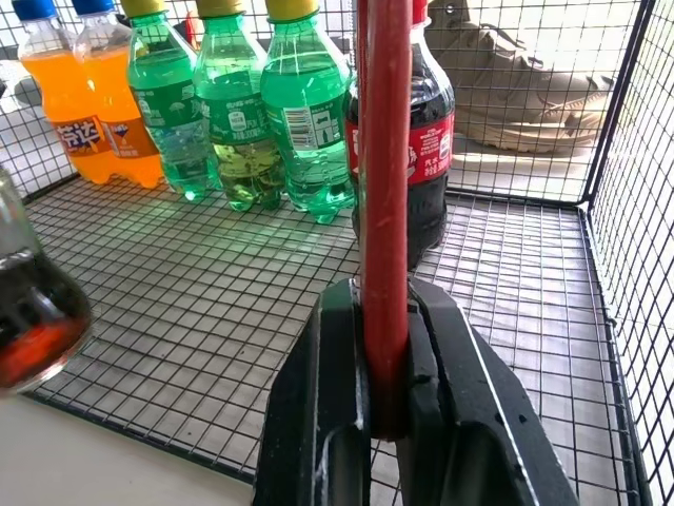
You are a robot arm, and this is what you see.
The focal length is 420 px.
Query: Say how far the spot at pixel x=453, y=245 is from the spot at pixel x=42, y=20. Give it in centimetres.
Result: About 37.5 centimetres.
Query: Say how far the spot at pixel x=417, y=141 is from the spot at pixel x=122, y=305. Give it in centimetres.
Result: About 20.4 centimetres.
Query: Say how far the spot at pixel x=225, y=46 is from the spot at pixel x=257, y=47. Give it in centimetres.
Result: About 2.2 centimetres.
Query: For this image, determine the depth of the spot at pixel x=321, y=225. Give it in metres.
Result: Roughly 0.321 metres.
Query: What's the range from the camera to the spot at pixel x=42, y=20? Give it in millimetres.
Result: About 339 millimetres from the camera.
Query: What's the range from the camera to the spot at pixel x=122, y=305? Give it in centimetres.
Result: Depth: 26.2 centimetres.
